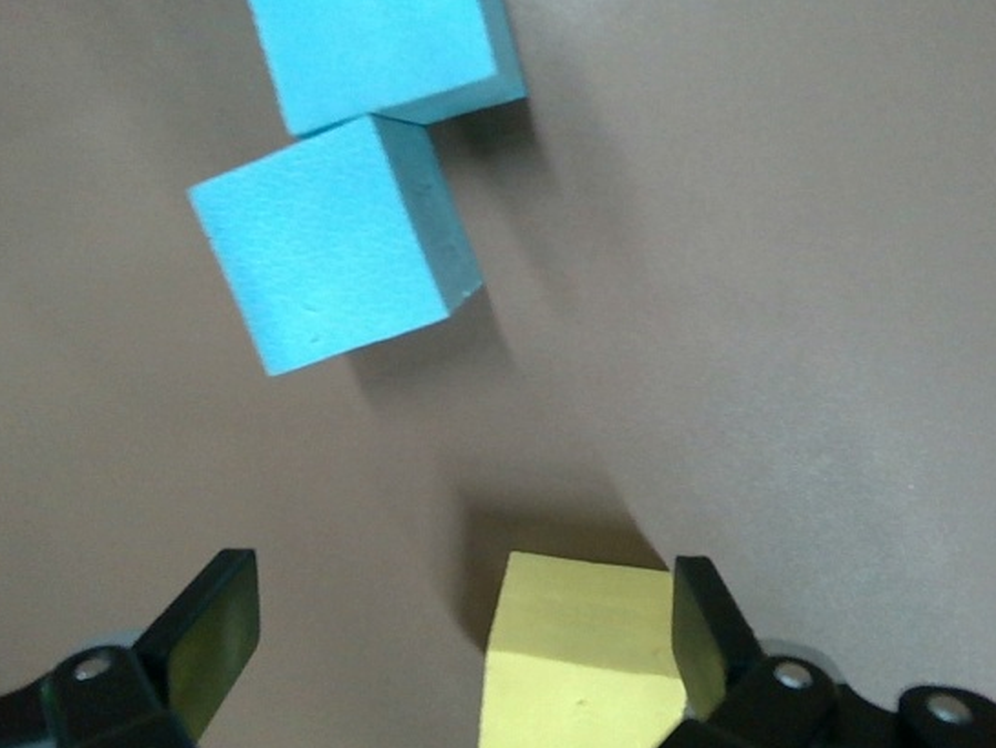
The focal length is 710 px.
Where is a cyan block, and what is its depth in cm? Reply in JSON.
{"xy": [336, 234], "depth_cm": 19.7}
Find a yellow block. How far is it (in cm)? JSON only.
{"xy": [581, 664], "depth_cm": 22.0}
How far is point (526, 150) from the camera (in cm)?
24.5
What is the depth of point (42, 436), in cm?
29.8
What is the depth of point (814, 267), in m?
0.240
